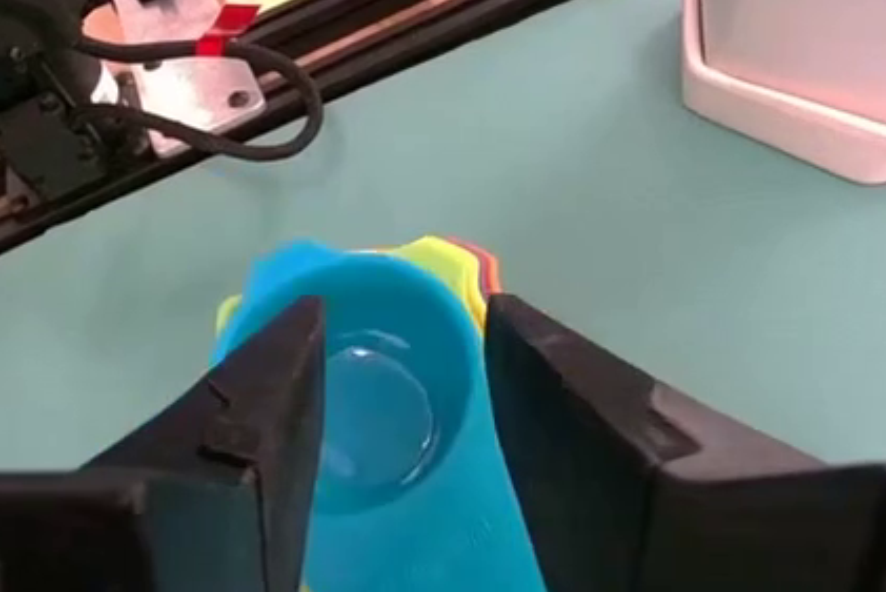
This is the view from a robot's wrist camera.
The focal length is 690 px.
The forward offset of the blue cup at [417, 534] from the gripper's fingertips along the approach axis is 0.6 cm.
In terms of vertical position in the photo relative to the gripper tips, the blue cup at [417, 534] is further down.
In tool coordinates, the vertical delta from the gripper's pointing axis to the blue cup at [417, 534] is 4.6 cm down.
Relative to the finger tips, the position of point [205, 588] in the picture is lower.
